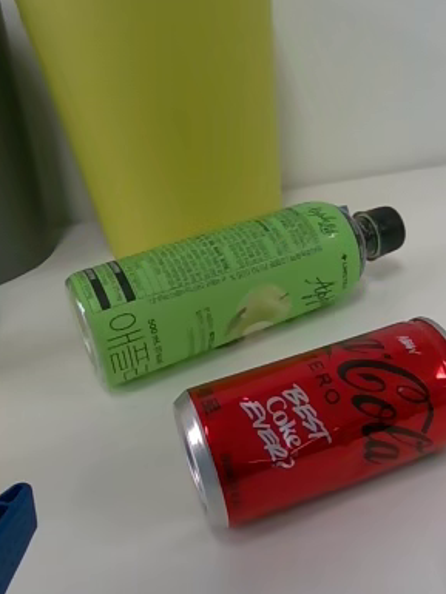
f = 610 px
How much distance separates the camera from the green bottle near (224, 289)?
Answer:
I'd estimate 321 millimetres.
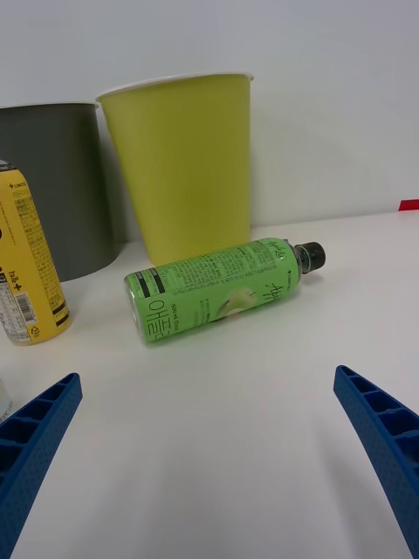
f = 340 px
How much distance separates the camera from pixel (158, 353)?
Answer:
I'd estimate 300 millimetres.
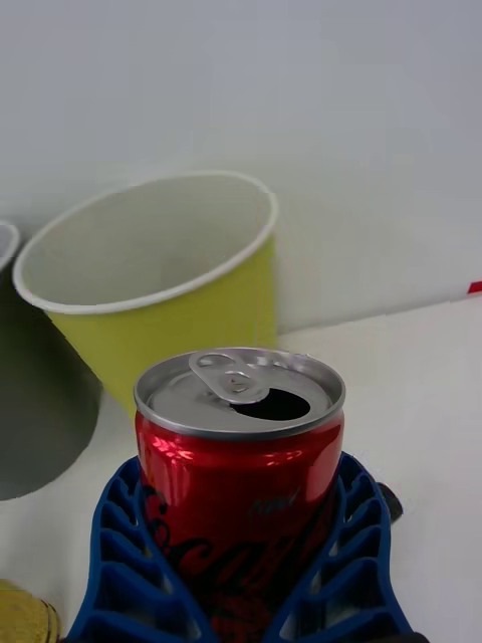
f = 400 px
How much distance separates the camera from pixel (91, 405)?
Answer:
I'd estimate 463 millimetres.
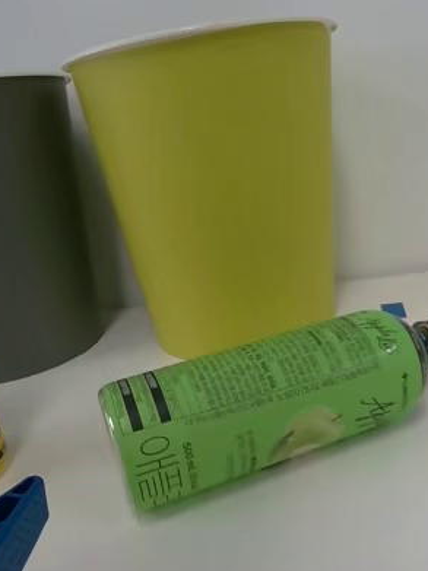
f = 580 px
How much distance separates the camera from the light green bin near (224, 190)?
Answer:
I'd estimate 396 millimetres.
